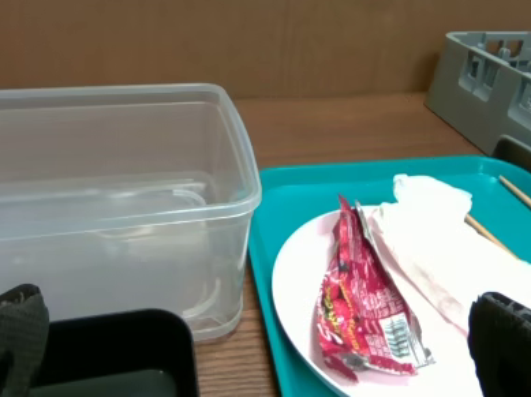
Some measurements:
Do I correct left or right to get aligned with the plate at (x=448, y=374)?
Right.
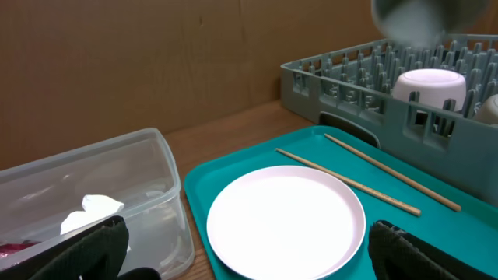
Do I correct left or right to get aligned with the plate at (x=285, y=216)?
Right.
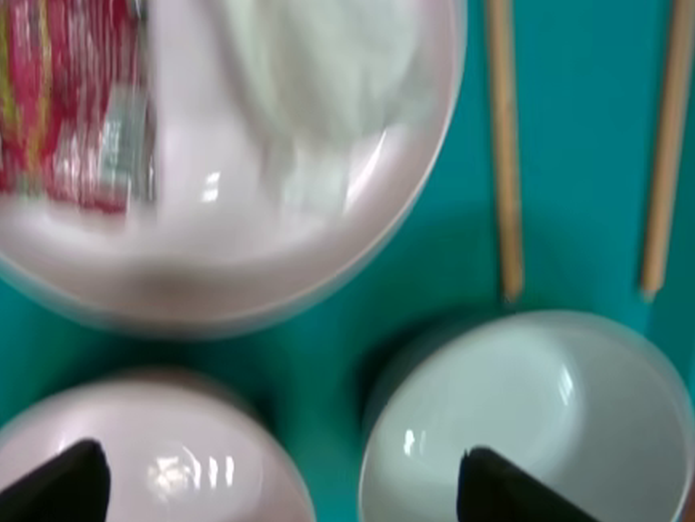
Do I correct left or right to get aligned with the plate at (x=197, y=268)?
Left.
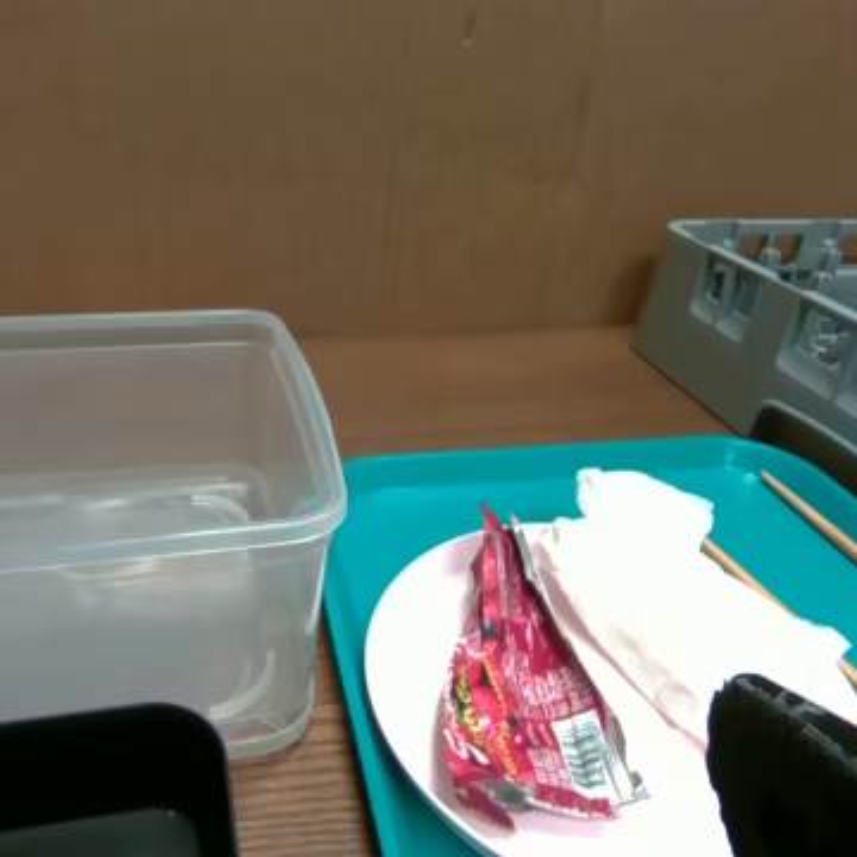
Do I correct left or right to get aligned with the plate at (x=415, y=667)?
Right.
